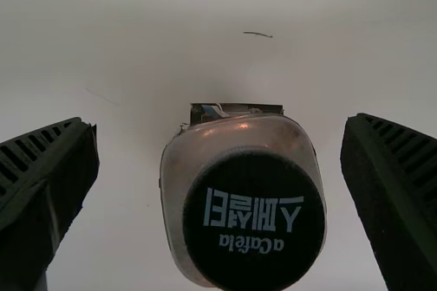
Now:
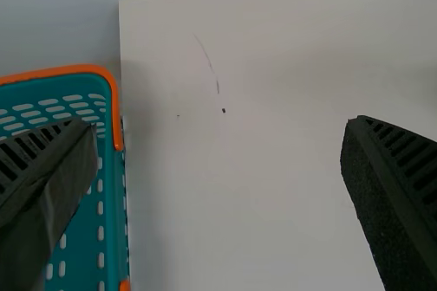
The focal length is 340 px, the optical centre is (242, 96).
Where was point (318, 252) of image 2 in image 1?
hidden
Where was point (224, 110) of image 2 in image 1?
out of view
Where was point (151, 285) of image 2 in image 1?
out of view
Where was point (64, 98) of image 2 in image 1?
out of view
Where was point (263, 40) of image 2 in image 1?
out of view
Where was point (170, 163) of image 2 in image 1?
out of view
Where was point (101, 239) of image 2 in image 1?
out of view
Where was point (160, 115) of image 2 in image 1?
out of view
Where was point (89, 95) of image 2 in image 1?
out of view
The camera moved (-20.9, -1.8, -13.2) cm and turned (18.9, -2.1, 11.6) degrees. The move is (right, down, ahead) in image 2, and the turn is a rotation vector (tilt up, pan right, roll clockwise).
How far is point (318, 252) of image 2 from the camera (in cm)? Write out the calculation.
Same point in image 1: hidden, so can't triangulate
Depth ~ 35.3 cm
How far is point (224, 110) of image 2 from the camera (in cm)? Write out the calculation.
Same point in image 1: out of view, so can't triangulate
Depth ~ 43.0 cm
